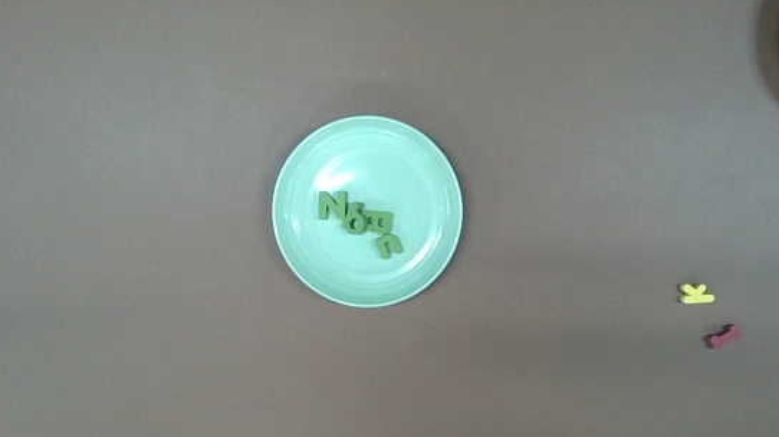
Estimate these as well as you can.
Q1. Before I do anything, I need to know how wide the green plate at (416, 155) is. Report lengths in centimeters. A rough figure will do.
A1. Approximately 20cm

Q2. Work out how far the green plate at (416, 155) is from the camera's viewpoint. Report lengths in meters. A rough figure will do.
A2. Approximately 0.59m

